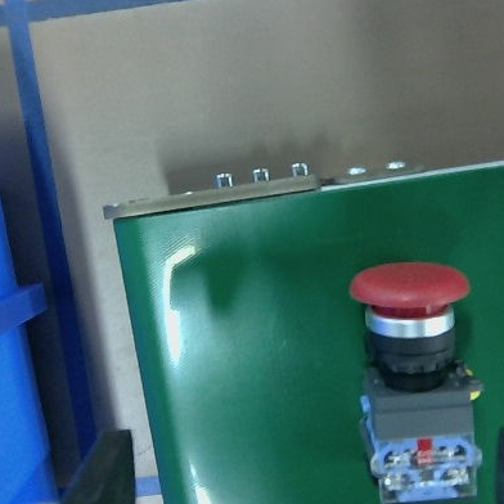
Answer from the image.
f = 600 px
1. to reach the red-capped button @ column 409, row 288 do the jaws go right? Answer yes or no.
yes
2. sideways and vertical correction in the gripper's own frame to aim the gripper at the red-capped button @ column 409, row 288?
right by 3.5 centimetres, then up by 3.0 centimetres
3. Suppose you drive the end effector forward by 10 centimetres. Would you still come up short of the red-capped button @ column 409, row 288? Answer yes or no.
no
